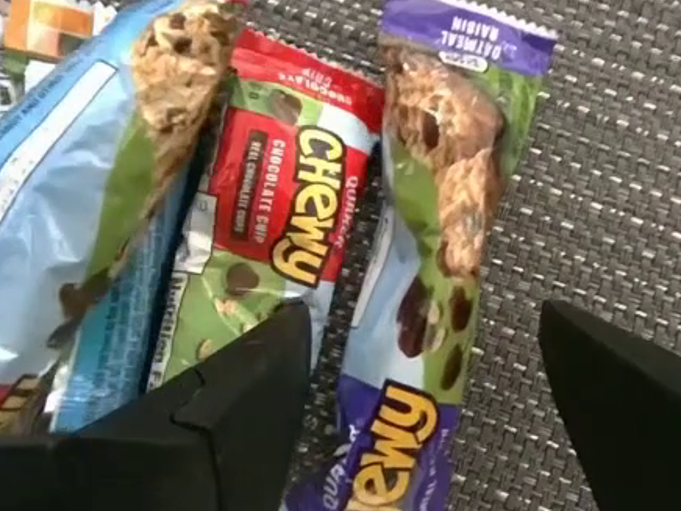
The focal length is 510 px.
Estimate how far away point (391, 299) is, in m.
0.10
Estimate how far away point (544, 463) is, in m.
0.12
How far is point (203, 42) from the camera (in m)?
0.09
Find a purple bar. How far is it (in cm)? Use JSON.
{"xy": [456, 27], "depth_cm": 11.8}
